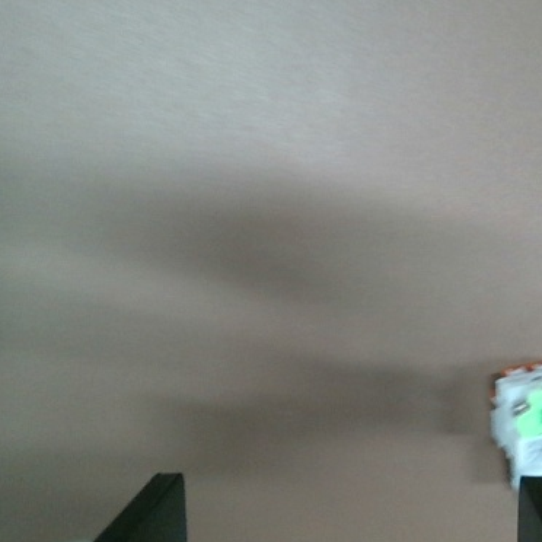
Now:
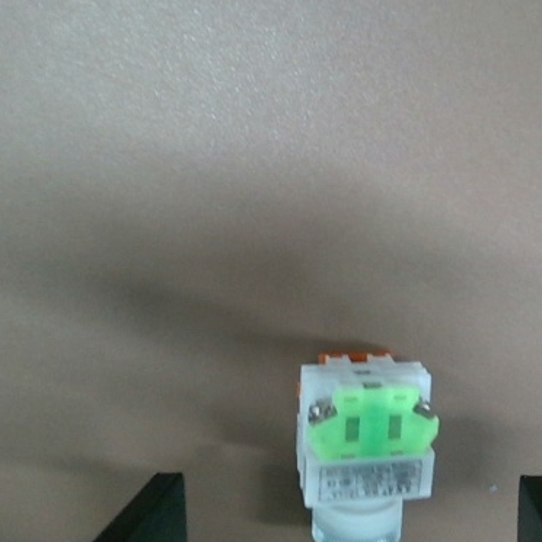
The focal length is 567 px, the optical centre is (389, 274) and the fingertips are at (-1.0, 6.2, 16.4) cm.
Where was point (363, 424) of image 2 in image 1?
out of view
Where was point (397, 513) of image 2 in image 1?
out of view
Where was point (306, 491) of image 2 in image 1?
[515, 456]
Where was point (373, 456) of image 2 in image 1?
out of view
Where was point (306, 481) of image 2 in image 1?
[514, 450]
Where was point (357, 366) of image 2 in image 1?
[532, 374]
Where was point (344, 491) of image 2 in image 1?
[541, 455]
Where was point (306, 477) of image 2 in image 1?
[514, 447]
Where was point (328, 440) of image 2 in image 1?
[528, 425]
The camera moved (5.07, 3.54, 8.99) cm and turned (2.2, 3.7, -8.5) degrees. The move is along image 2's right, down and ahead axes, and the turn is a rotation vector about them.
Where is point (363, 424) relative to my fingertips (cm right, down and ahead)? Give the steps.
In image 1: out of view, so can't triangulate
Estimated depth ~ 16.3 cm
Right of the camera = (x - centre x) * depth / focal length = (363 - 389) * 16.3 / 567 = -0.7 cm
Down from the camera = (y - centre y) * depth / focal length = (424 - 274) * 16.3 / 567 = 4.3 cm
Offset = (right, down, depth) - fingertips = (-0.7, 4.3, 16.3) - (-1.0, 6.2, 16.4) = (0.3, -1.9, -0.1) cm
Between the fingers? no
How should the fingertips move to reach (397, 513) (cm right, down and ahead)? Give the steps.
In image 1: out of view, so can't triangulate
Estimated depth ~ 17.9 cm
Right of the camera = (x - centre x) * depth / focal length = (397 - 389) * 17.9 / 567 = 0.3 cm
Down from the camera = (y - centre y) * depth / focal length = (513 - 274) * 17.9 / 567 = 7.5 cm
Offset = (right, down, depth) - fingertips = (0.3, 7.5, 17.9) - (-1.0, 6.2, 16.4) = (1.3, 1.3, 1.5) cm
Between the fingers? maybe
